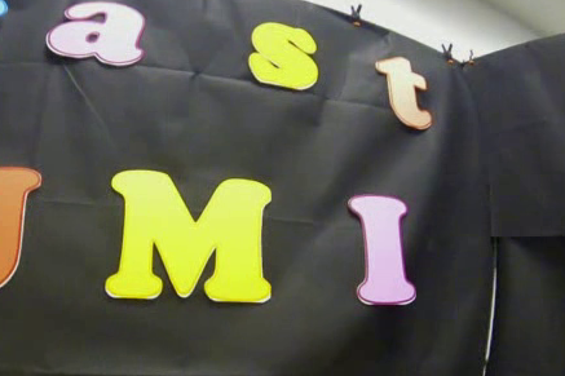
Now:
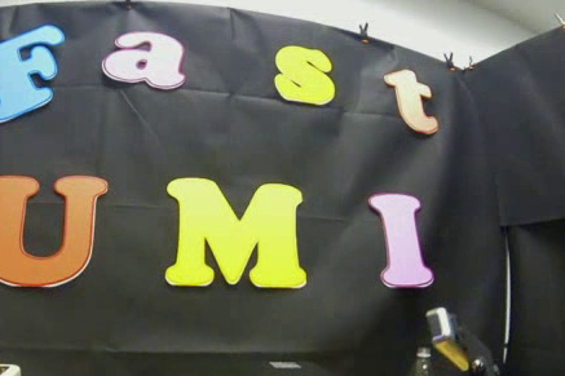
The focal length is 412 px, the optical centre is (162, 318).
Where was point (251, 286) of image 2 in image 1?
[205, 299]
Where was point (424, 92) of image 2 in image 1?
[419, 83]
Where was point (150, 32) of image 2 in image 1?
[107, 3]
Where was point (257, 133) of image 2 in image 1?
[223, 120]
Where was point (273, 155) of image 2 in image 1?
[240, 146]
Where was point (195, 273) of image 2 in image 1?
[141, 283]
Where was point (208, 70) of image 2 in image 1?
[171, 45]
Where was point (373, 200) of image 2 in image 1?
[353, 203]
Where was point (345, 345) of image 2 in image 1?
[311, 370]
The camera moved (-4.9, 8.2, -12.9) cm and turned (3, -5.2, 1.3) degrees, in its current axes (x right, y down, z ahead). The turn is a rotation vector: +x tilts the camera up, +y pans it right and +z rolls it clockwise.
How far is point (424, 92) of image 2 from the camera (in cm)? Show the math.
Same point in image 1: (419, 83)
Lens distortion: too large to triangulate
Estimated depth ~ 88.5 cm
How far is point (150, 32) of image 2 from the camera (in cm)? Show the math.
Same point in image 1: (107, 3)
Lens distortion: too large to triangulate
Estimated depth ~ 91.9 cm
